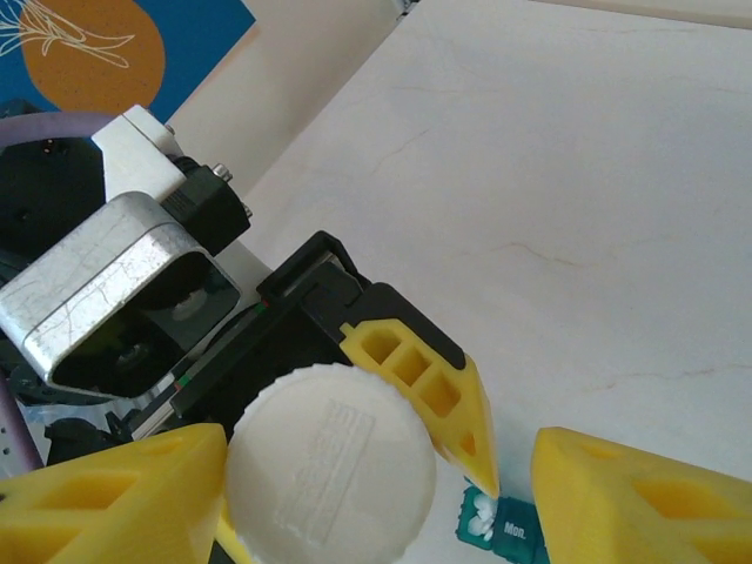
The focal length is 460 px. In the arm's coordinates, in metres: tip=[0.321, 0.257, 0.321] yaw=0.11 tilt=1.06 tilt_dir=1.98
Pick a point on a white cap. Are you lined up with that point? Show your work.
White cap: at (330, 484)
Spot straight below the gripper: (380, 447)
Gap right in the picture ~ -0.006 m
Gap up in the picture ~ -0.007 m
Picture right, in the arm's axes = (cos(yaw), sin(yaw)) = (cos(0.11), sin(0.11)) = (0.994, 0.110)
Picture up, in the arm's axes = (-sin(yaw), cos(yaw)) = (-0.110, 0.994)
Move = gap right * picture right + gap up * picture up = -0.006 * (0.994, 0.110) + (-0.007) * (-0.110, 0.994) = (-0.005, -0.008) m
Goal = tip + move = (0.321, 0.257) + (-0.005, -0.008) = (0.316, 0.249) m
Distance to move = sqrt((-0.005)**2 + (-0.008)**2) = 0.009 m
Lined up (within 0.02 m)? 0.009 < 0.02, so yes
